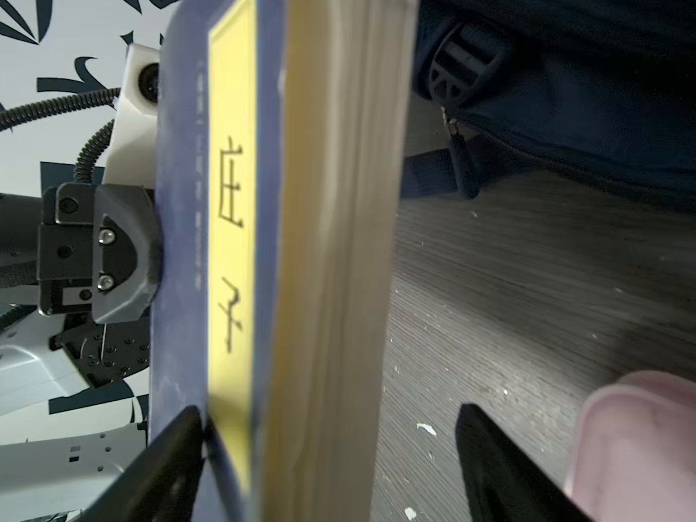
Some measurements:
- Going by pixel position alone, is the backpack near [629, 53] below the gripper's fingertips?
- no
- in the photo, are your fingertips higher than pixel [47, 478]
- yes
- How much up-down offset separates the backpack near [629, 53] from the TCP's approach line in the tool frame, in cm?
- up: 8.6 cm
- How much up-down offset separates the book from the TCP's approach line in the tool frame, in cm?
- up: 8.6 cm
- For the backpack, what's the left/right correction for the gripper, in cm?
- right: 8.3 cm
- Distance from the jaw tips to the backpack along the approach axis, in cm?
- about 4.6 cm
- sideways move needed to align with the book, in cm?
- left: 0.9 cm
